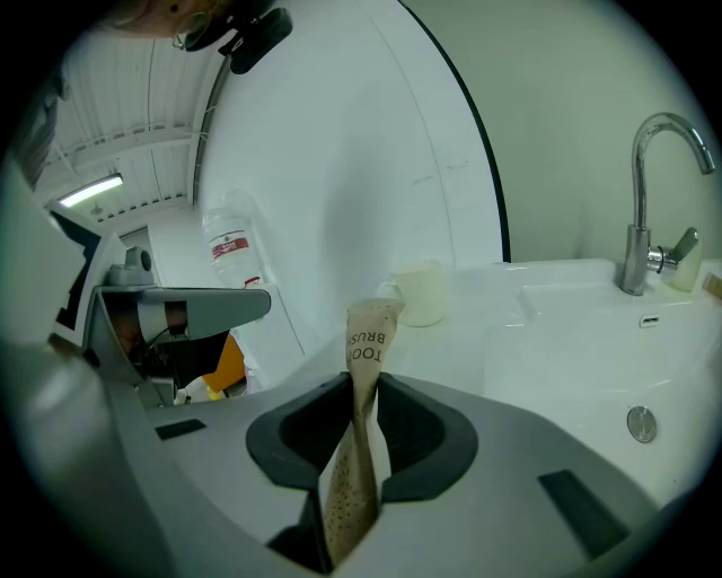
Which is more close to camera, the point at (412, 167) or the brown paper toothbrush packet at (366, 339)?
brown paper toothbrush packet at (366, 339)
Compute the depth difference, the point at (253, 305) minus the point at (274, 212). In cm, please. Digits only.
-53.9
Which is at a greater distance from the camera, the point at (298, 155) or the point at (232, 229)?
point at (232, 229)
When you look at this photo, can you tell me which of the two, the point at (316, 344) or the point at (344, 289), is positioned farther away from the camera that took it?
point at (316, 344)
